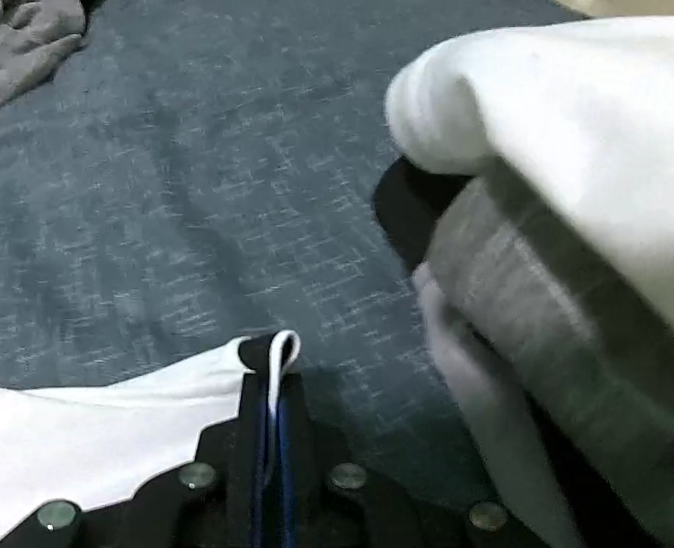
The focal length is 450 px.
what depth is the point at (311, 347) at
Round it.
17 centimetres

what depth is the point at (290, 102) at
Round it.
27 centimetres

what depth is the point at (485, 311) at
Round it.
10 centimetres

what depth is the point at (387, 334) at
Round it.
17 centimetres

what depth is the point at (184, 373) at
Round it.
14 centimetres

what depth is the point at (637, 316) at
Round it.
7 centimetres

